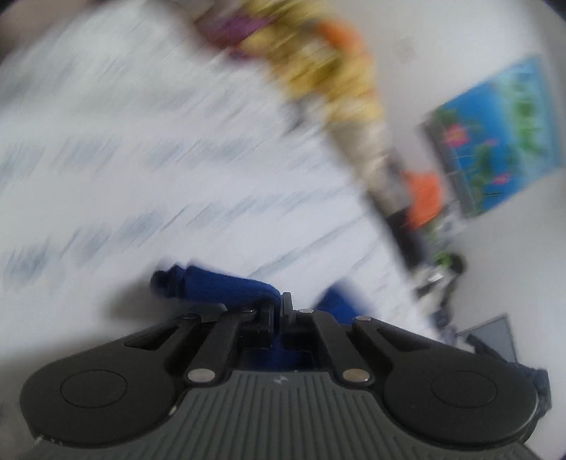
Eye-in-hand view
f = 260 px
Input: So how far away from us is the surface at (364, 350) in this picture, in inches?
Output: 3.1 in from the camera.
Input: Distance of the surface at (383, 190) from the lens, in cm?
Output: Roughly 69.5 cm.
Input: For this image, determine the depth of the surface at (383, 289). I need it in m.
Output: Roughly 0.449 m from the viewpoint.
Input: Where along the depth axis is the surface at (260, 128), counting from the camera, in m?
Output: The depth is 0.333 m.
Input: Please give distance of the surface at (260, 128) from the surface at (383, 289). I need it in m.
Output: It comes to 0.344 m.
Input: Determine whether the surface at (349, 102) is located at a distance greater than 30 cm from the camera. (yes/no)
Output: Yes.
